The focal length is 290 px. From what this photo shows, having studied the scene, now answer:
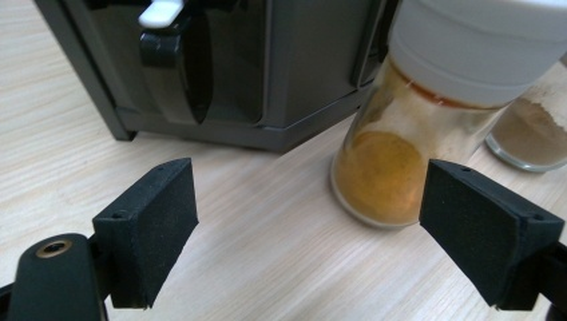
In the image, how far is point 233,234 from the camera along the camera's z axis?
0.164 meters

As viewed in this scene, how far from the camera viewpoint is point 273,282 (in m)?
0.149

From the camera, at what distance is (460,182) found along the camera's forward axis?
0.080 meters

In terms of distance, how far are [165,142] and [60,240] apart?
14.7 cm

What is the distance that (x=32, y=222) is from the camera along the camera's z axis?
156mm

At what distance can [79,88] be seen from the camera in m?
0.226

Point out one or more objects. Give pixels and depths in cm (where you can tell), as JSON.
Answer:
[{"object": "orange jar", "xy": [384, 174], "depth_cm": 14.2}, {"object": "white-tipped black lever", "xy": [175, 60], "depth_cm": 9.7}, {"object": "brown jar", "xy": [531, 137]}]

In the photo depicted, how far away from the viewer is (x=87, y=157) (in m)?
0.187

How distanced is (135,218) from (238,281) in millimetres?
98

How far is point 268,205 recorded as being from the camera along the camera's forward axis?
7.02 inches

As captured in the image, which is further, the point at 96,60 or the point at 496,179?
the point at 496,179

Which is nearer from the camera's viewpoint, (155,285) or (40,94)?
(155,285)

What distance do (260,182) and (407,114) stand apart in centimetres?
10.1

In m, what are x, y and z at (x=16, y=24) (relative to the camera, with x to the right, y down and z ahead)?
(-0.254, -0.129, 0.275)

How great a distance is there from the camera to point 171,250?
8.2cm

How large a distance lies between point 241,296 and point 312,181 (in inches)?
3.29

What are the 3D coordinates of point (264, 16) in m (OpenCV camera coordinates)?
(-0.008, -0.058, 0.117)

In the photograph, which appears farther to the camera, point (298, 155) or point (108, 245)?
point (298, 155)
